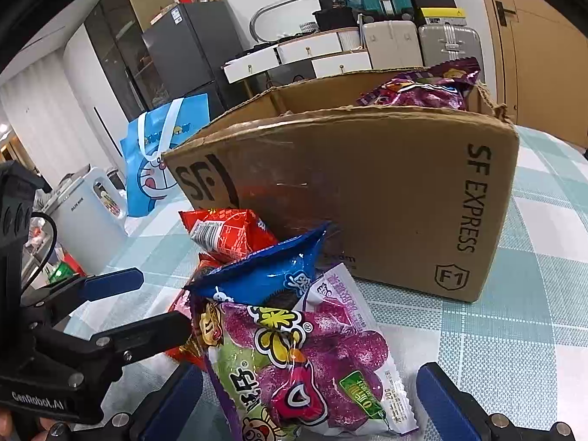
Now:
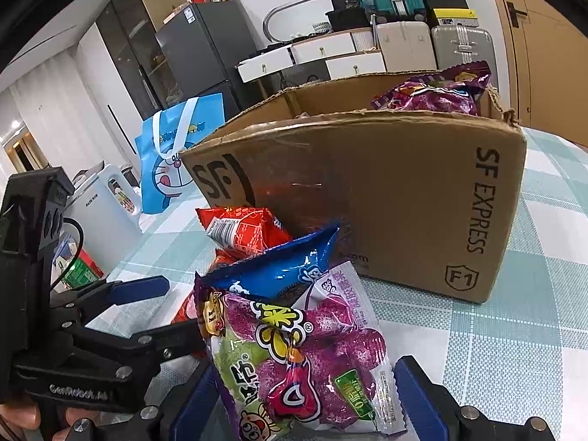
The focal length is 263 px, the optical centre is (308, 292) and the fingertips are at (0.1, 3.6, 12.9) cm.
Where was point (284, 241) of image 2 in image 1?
[270, 244]
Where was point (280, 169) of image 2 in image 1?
[265, 170]
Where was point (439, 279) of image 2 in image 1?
[429, 278]
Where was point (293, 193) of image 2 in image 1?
[278, 194]
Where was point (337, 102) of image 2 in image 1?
[323, 99]
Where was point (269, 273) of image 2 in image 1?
[255, 278]
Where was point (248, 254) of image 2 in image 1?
[233, 257]
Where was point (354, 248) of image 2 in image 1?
[340, 249]
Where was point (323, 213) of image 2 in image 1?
[309, 214]
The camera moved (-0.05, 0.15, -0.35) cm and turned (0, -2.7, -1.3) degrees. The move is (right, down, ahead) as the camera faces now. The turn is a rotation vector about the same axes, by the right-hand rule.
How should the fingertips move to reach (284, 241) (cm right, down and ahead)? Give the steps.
Match in image 1: (270, 244)
Lens distortion: small
Corrected for the turn = (270, 244) rotated by (0, 2.7, 1.3) degrees = (284, 244)
Parallax in y = 244 − 241 = 3 px, too small to triangulate
Estimated depth ≈ 14.4 cm
Right of the camera = (x − centre x) × depth ÷ focal length = (284 − 308) × 14.4 ÷ 263 = -1.3 cm
Down from the camera = (y − centre y) × depth ÷ focal length = (241 − 292) × 14.4 ÷ 263 = -2.8 cm
Offset = (right, down, depth) − fingertips = (-1.3, -2.8, 14.4) − (0.1, 3.6, 12.9) = (-1.4, -6.4, 1.5) cm
Between the fingers? no
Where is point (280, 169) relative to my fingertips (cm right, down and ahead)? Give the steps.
Match in image 1: (265, 170)
Lens distortion: small
Corrected for the turn = (265, 170) rotated by (0, 2.7, 1.3) degrees = (280, 170)
Parallax in y = 170 − 169 = 1 px, too small to triangulate
Estimated depth ≈ 12.5 cm
Right of the camera ≈ -1.4 cm
Down from the camera ≈ -6.4 cm
Offset = (right, down, depth) − fingertips = (-1.4, -6.4, 12.5) − (0.1, 3.6, 12.9) = (-1.5, -10.0, -0.4) cm
Between the fingers? no
